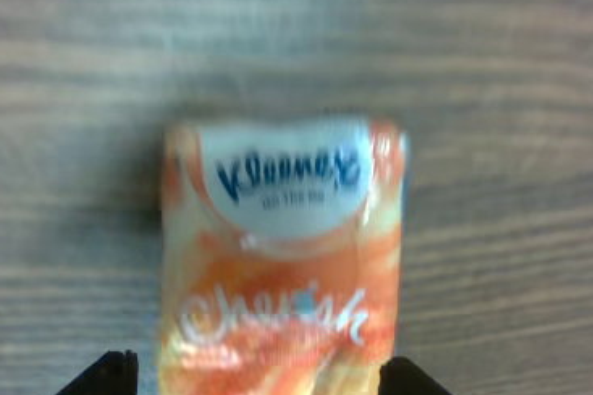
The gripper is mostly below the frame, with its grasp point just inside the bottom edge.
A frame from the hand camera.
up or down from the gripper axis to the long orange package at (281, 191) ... Up.
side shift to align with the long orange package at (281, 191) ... Right 0.4 cm.
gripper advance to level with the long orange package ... 2.7 cm.
